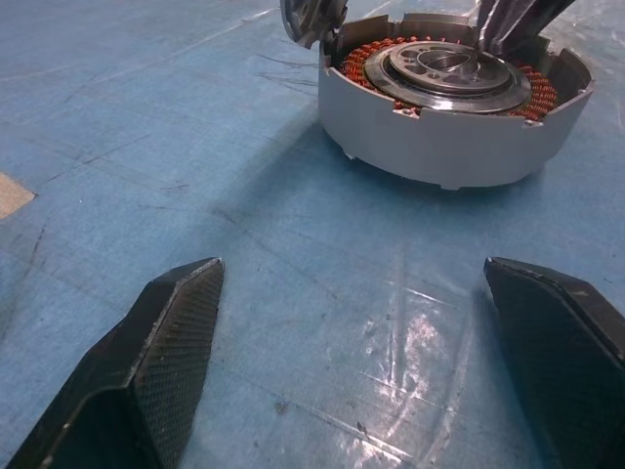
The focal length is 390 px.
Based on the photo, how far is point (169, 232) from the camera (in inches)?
4.67

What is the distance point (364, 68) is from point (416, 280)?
0.075 meters

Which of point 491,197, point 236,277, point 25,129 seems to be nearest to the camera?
point 236,277

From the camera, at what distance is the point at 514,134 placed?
4.09 inches

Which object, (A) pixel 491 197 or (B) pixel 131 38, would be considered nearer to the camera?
(A) pixel 491 197

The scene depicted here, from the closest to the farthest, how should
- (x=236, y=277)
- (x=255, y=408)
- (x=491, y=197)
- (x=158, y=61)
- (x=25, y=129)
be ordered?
1. (x=255, y=408)
2. (x=236, y=277)
3. (x=491, y=197)
4. (x=25, y=129)
5. (x=158, y=61)

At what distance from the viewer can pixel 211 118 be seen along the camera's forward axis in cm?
16.6

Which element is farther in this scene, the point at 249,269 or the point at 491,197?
the point at 491,197

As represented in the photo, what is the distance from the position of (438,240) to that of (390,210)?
1.9cm

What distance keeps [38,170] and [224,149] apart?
6.7 cm

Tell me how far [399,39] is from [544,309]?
125 mm

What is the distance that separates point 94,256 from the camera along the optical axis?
0.111 metres

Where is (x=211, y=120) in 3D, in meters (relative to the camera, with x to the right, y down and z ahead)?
(-0.044, -0.050, 0.166)

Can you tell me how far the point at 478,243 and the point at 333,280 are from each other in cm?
4.9

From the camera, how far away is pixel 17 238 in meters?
0.115

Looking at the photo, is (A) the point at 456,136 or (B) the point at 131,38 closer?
(A) the point at 456,136

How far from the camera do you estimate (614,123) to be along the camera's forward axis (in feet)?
0.575

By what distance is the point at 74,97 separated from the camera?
177 millimetres

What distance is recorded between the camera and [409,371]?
92mm

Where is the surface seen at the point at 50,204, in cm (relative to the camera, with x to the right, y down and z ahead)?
(-8.7, -1.0, 12.6)

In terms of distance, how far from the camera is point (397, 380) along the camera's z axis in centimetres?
9.0

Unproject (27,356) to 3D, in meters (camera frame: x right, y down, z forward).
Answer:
(-0.068, 0.029, 0.090)

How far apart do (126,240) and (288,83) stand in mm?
118
